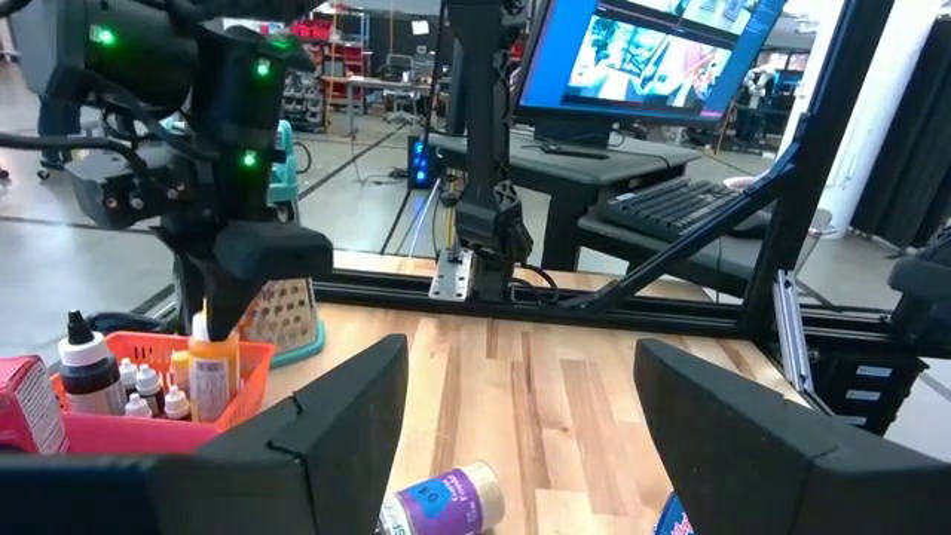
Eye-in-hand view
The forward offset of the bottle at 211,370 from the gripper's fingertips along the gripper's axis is 22 cm.
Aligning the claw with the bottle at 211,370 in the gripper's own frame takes 22 cm left and 14 cm down.
